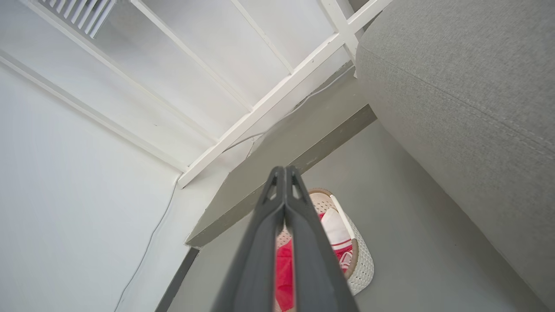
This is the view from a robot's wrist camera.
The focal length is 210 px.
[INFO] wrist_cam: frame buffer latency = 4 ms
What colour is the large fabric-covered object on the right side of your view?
Grey
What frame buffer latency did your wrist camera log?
The logged frame buffer latency is 4 ms.
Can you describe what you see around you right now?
The view is tilted, with my dark gripper fingers in front of a pale perforated basket holding red and white cloth on a grey floor. A large grey fabric-covered piece, probably a sofa, fills the upper right. White walls, white bars and a thin cable are in the background.
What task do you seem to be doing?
Probably handling laundry
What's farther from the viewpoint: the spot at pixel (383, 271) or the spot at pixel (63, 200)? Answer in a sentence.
The spot at pixel (63, 200), it's more distant.
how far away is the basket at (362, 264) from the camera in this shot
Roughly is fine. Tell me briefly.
Maybe 15 inches.
